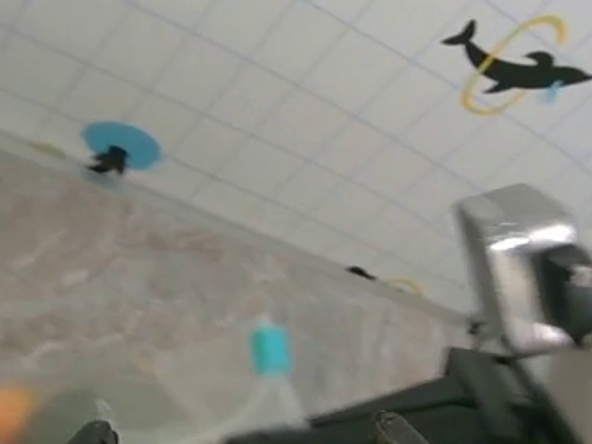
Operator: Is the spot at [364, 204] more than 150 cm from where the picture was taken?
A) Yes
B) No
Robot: B) No
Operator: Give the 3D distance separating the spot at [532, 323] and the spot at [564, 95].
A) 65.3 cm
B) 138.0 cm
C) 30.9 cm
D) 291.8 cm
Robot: A) 65.3 cm
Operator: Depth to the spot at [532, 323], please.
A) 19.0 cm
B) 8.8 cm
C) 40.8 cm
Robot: A) 19.0 cm
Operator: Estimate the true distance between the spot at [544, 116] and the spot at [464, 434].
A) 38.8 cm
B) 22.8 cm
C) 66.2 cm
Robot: C) 66.2 cm
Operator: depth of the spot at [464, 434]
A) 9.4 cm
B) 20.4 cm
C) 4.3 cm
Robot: B) 20.4 cm
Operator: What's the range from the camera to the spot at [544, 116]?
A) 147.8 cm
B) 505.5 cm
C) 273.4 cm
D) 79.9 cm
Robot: D) 79.9 cm
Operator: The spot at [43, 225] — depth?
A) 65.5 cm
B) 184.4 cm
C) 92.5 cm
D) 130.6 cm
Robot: A) 65.5 cm
